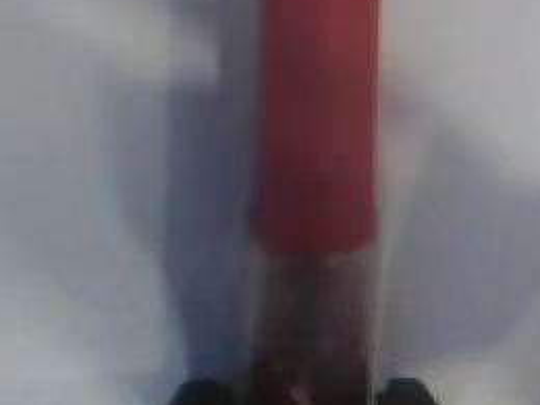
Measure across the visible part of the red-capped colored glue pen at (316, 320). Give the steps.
True size: about 1.3 cm
Edges: (252, 318), (368, 322)
Size in pixels = sqrt((368 - 252)^2 + (322 - 318)^2) = 116 px
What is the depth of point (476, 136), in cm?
11.2
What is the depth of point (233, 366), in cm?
12.0
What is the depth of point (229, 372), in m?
0.121
